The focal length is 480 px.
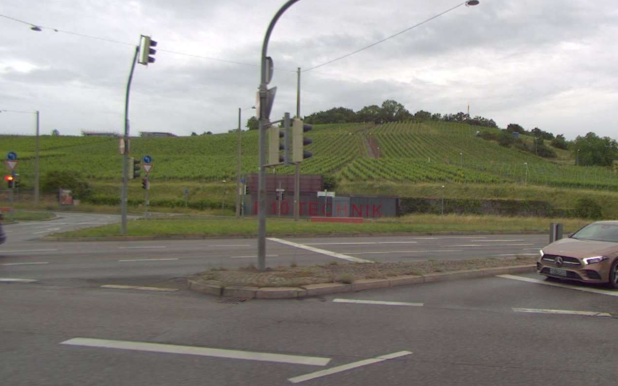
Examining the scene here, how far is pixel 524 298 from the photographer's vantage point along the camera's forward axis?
26.0 ft

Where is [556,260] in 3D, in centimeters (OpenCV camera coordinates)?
(548, 144, 1000)

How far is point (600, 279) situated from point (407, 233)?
14.4 m

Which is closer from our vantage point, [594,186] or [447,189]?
[447,189]

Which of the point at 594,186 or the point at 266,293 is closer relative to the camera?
the point at 266,293

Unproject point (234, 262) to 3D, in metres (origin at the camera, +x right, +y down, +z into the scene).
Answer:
(-1.64, 1.52, 11.14)

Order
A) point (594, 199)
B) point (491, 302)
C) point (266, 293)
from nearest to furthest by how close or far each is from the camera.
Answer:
point (491, 302) → point (266, 293) → point (594, 199)

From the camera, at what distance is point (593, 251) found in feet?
31.5

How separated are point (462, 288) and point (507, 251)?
7983 millimetres

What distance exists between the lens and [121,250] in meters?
15.0

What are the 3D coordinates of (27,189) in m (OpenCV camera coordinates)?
(-37.58, -0.42, 70.94)

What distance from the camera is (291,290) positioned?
851 cm

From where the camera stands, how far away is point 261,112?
10710mm

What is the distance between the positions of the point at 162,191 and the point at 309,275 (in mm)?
63627

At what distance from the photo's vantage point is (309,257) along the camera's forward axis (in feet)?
45.0

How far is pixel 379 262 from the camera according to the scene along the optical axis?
37.6 ft

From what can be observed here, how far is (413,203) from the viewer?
63.2 metres

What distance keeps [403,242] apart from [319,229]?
552cm

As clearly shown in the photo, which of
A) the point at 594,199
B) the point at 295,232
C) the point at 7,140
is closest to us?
the point at 295,232

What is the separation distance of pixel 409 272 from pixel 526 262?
13.4ft

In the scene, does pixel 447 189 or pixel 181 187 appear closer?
pixel 447 189

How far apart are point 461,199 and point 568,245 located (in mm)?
54286

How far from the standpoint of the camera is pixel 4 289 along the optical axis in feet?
28.4
